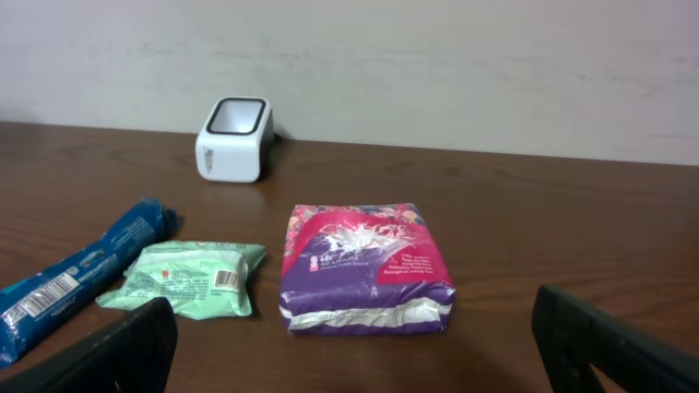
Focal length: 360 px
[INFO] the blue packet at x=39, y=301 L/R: left
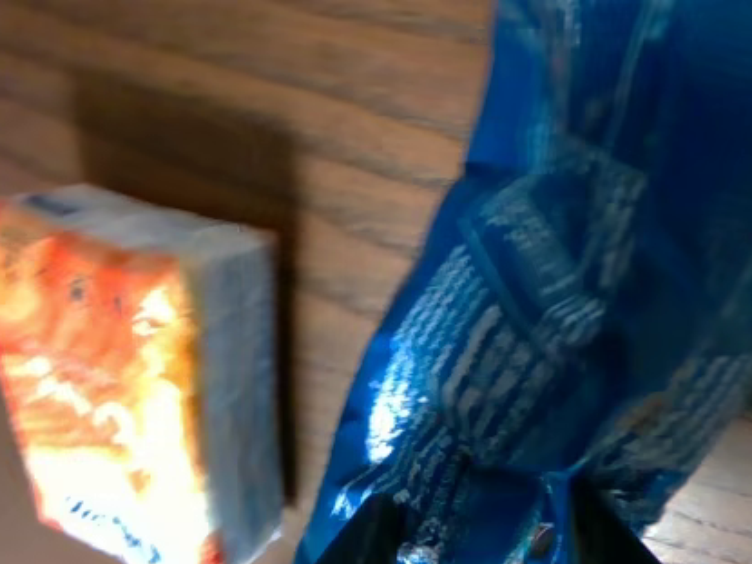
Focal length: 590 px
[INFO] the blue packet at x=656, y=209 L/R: right
